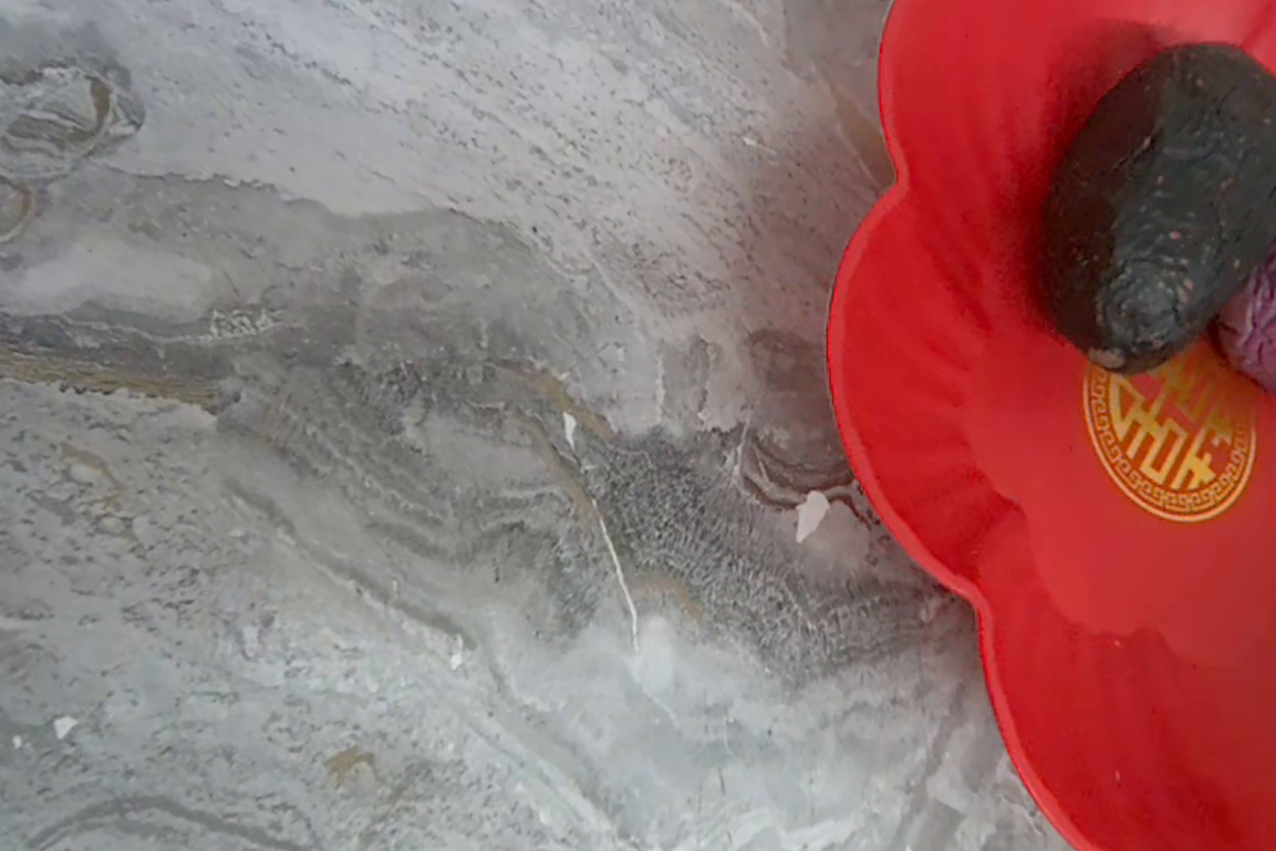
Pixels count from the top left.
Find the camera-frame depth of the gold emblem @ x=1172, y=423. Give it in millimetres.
~291 mm.
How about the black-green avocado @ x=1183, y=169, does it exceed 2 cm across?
Yes.
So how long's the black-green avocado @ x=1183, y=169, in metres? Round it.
~0.08 m.
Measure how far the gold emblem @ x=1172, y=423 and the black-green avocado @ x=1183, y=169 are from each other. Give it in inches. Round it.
~3 in.
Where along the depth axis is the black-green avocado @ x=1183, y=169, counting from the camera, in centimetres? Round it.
~25 cm.
